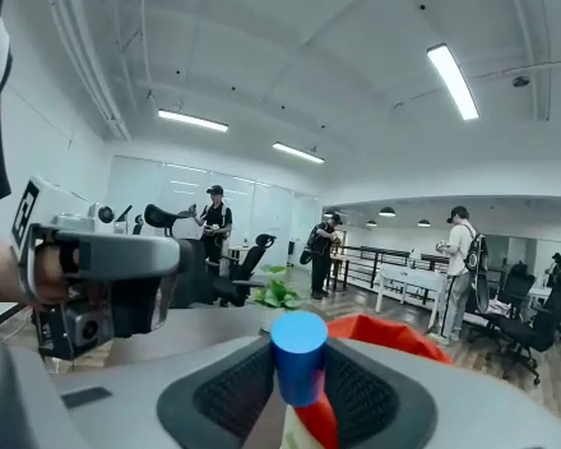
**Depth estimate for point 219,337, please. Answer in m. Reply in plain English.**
Looks like 0.55 metres.

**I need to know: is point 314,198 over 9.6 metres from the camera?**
No.

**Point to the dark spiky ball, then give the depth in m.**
I can't spot any dark spiky ball.

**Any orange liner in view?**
Yes.

